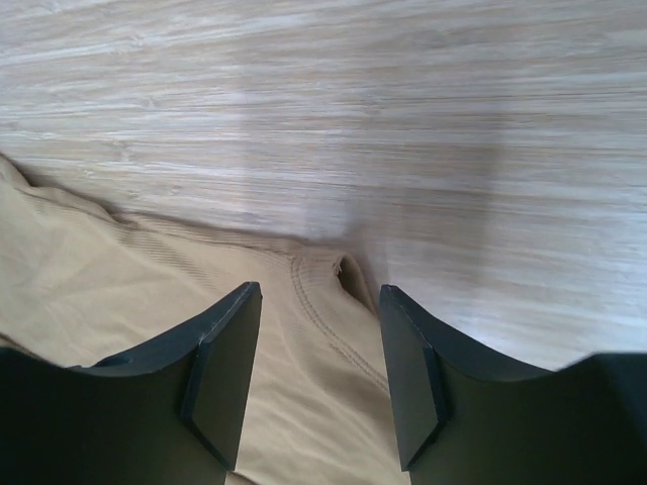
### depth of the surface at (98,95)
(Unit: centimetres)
21.6 centimetres

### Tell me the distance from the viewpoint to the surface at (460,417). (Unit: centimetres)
6.1 centimetres

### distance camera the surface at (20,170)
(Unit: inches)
10.6 inches

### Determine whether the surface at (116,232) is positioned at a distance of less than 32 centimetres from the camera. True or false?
True

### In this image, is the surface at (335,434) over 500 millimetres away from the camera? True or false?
False

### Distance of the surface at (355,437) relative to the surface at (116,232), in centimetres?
18.2 centimetres

